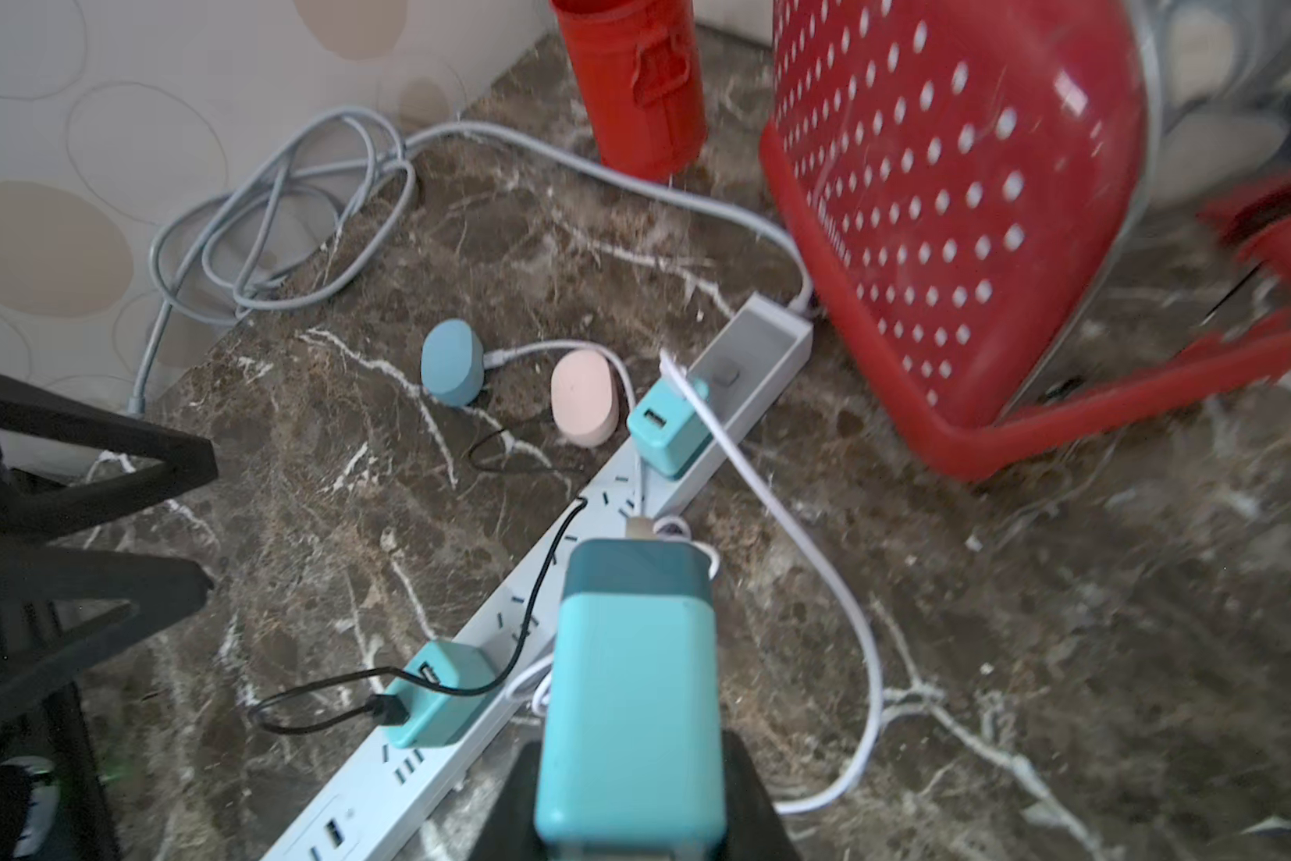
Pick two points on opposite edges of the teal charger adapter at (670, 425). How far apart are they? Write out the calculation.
True span: about 3.3 cm
Edges: (642, 457), (689, 405)
Span in pixels = sqrt((689 - 642)^2 + (457 - 405)^2) = 70 px
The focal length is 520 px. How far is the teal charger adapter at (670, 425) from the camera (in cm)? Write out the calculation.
Depth = focal length * true span / span in pixels = 520 * 3.3 / 70 = 24.5 cm
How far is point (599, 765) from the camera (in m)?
0.072
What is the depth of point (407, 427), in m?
0.391
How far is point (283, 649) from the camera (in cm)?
34.6
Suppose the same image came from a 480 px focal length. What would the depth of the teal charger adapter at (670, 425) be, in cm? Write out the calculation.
Depth = focal length * true span / span in pixels = 480 * 3.3 / 70 = 22.6 cm
